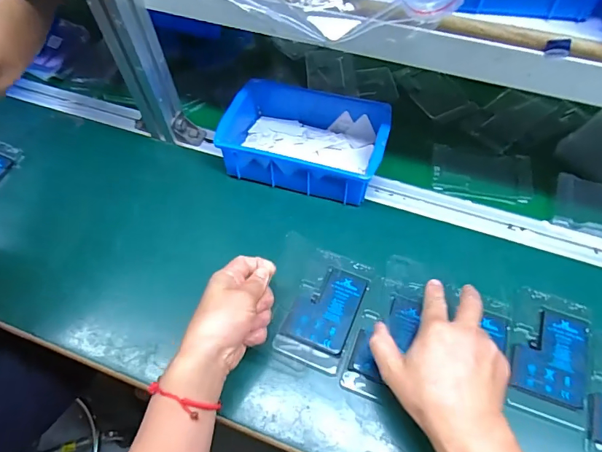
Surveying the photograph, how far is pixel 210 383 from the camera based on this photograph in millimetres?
360

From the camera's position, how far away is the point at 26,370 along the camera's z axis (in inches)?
23.97

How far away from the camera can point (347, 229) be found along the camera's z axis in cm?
52.9

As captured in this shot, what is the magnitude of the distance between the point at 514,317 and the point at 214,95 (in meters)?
0.521

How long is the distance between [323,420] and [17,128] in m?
0.576

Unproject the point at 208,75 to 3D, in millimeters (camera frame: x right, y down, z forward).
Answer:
(-146, -236, 658)

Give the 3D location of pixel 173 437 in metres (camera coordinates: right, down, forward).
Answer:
(-0.103, 0.172, 0.341)

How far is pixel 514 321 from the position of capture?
0.442m

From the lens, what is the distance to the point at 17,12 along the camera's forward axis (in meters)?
0.514

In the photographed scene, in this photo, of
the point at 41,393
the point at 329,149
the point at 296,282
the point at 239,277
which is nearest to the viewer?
the point at 239,277

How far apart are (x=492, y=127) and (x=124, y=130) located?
0.521 metres

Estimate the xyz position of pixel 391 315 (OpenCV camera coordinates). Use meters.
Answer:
(0.097, 0.095, 0.448)

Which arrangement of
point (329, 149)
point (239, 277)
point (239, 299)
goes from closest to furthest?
point (239, 299)
point (239, 277)
point (329, 149)

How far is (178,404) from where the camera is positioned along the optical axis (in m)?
0.346

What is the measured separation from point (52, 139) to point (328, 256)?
43.4cm

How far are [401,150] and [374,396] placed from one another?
1.070 ft

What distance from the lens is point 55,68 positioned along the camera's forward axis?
0.654 m

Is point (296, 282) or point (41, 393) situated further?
point (41, 393)

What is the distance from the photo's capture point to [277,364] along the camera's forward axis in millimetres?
428

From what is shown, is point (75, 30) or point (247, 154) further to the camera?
point (75, 30)

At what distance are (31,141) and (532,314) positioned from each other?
680 mm

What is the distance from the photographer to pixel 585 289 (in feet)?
1.497

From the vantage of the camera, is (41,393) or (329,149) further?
(41,393)
